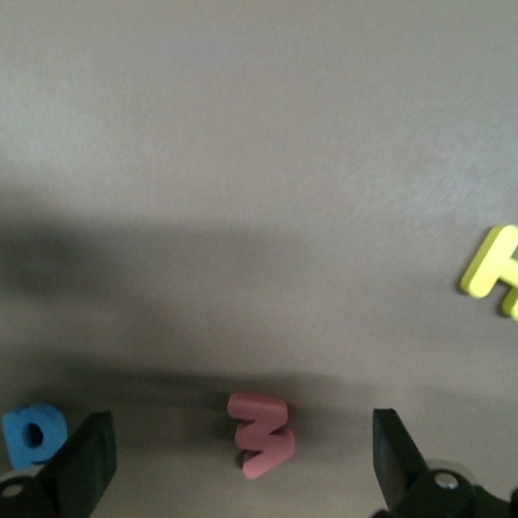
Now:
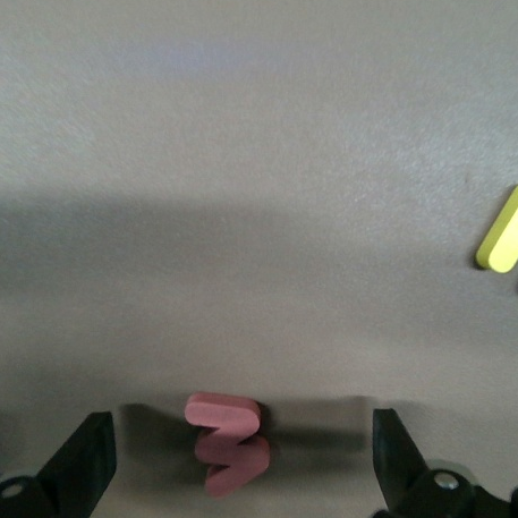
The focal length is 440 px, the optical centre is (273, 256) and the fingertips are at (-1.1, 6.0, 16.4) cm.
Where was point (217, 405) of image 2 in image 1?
[253, 402]
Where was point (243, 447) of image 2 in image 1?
[273, 436]
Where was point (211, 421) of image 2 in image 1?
[248, 415]
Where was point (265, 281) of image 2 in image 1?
[289, 302]
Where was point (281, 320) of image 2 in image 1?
[303, 333]
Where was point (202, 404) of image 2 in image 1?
[240, 401]
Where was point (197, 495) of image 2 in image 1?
[238, 474]
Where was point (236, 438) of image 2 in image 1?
[268, 429]
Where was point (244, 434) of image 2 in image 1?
[274, 426]
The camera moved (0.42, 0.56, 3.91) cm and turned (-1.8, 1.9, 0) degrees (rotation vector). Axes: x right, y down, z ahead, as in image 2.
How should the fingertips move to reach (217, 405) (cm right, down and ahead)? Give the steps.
Match in image 1: (253, 402)
Lens distortion: small
With the camera's turn undone = (253, 402) rotated by (1.8, -1.9, 0) degrees = (239, 387)
Disparity in x = 239 − 217 = 22 px
Pixels from centre = 239 − 273 = -34 px
Depth = (focal length × move right − pixels from centre × move ahead) ÷ disparity = (440 × 0.42 − (-34) × 3.91) ÷ 22 = (184.8 − (-132.94)) ÷ 22 = 317.74 ÷ 22 = 14.4 cm
Right of the camera = (x − centre x) × depth ÷ focal length = (217 − 273) × 14.4 ÷ 440 = -1.8 cm
Down from the camera = (y − centre y) × depth ÷ focal length = (405 − 256) × 14.4 ÷ 440 = 4.9 cm
From the fingertips = (right, down, depth) − fingertips = (-1.8, 4.9, 14.4) − (-1.1, 6.0, 16.4) = (-0.7, -1.1, -2.0) cm
Between the fingers? maybe
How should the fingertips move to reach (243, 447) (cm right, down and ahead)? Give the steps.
Match in image 1: (273, 436)
Lens distortion: small
With the camera's turn undone = (273, 436) rotated by (1.8, -1.9, 0) degrees = (258, 420)
Disparity in y = 420 − 447 = -27 px
Pixels from centre = 420 − 256 = 164 px
Depth = (focal length × move down − pixels from centre × move ahead) ÷ disparity = (440 × 0.56 − 164 × 3.91) ÷ (-27) = (246.4 − 641.24) ÷ (-27) = -394.84 ÷ (-27) = 14.6 cm
Right of the camera = (x − centre x) × depth ÷ focal length = (243 − 273) × 14.6 ÷ 440 = -1.0 cm
Down from the camera = (y − centre y) × depth ÷ focal length = (447 − 256) × 14.6 ÷ 440 = 6.3 cm
From the fingertips = (right, down, depth) − fingertips = (-1.0, 6.3, 14.6) − (-1.1, 6.0, 16.4) = (0.1, 0.3, -1.8) cm
Between the fingers? yes
